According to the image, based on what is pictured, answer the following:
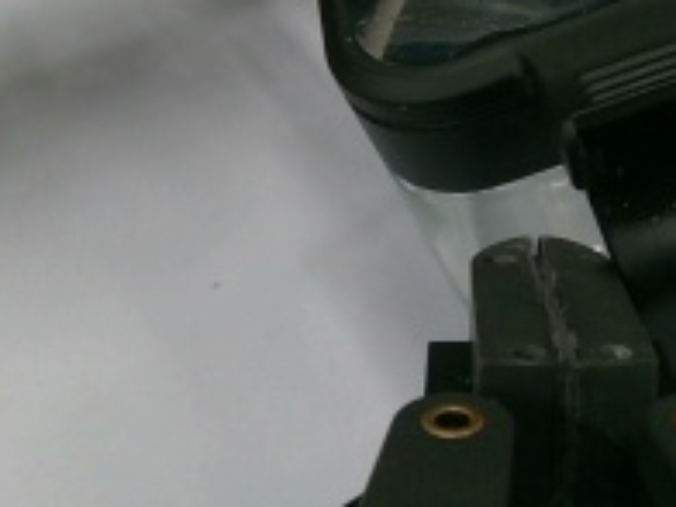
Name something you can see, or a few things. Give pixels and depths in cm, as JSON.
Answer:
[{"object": "latch", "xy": [660, 70], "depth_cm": 8.8}]

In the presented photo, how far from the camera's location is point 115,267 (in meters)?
0.236

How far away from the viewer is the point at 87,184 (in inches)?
10.41

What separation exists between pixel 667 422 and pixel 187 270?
0.569 ft

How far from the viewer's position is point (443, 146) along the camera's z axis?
0.109m

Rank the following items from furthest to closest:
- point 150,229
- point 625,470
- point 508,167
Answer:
point 150,229, point 508,167, point 625,470

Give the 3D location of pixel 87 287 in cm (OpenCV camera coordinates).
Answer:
(-7.1, 1.0, 23.6)

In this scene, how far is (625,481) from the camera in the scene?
0.240ft

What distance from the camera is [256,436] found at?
18.3cm

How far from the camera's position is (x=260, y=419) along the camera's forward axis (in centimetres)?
18.5

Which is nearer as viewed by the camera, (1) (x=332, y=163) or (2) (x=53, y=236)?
(1) (x=332, y=163)

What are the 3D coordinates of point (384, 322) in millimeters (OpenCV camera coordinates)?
(12, 17, 186)

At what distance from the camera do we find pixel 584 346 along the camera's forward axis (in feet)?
0.243

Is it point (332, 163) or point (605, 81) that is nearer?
point (605, 81)

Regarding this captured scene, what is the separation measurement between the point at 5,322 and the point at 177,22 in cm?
12.8

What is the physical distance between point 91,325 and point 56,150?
0.084 m

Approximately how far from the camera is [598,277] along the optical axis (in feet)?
0.282

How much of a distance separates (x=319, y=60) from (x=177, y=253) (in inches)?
3.12
